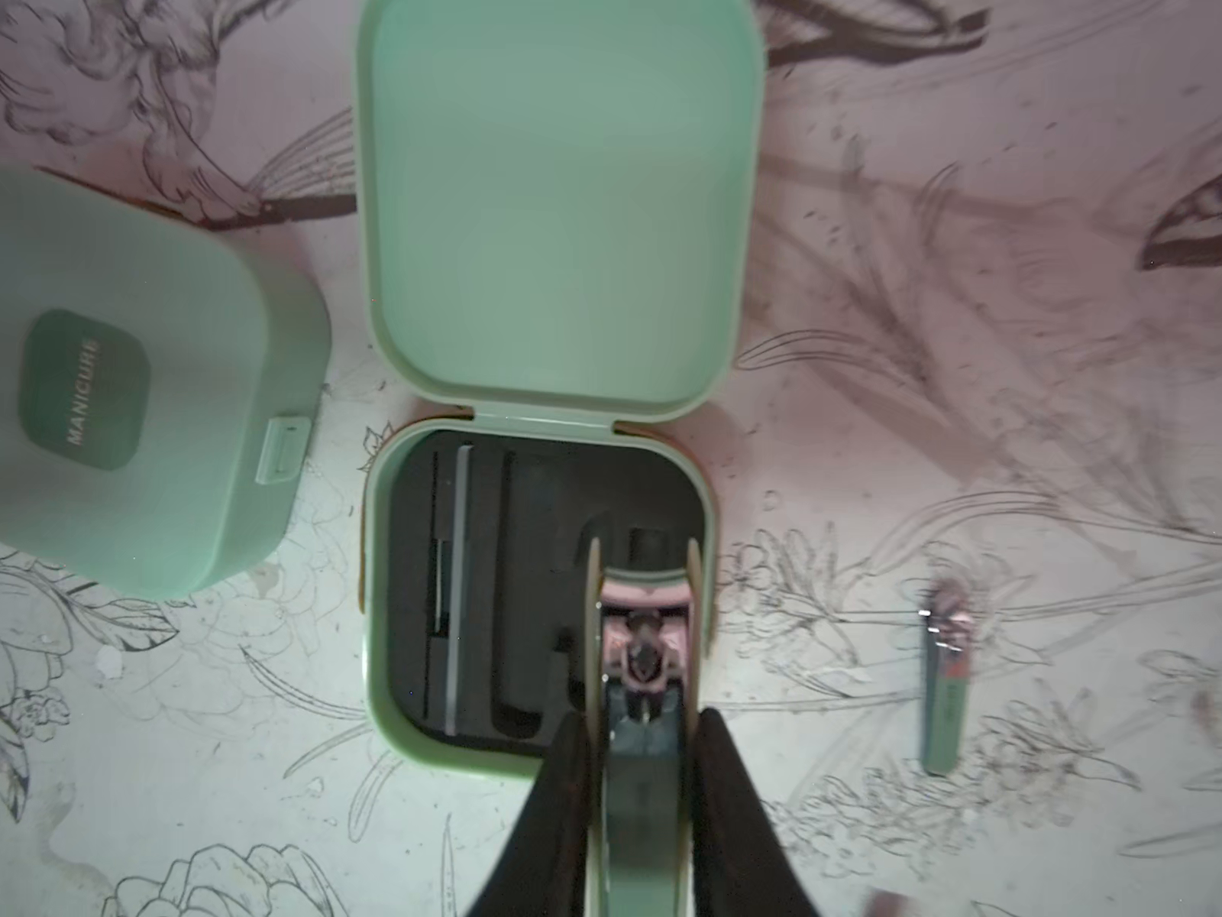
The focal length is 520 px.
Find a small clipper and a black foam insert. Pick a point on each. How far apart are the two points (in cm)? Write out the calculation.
Small clipper: pixel (950, 619), depth ≈ 16.7 cm
Black foam insert: pixel (553, 494), depth ≈ 15.9 cm
Difference in the image plane ≈ 13.4 cm
Depth difference = 16.7 − 15.9 = 0.8 cm
Straight-line distance = √(difference in the image plane² + depth difference²) = √(13.4² + 0.8²) = 13.4 cm
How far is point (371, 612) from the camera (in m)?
0.164
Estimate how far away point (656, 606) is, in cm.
8.6
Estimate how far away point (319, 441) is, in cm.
17.7
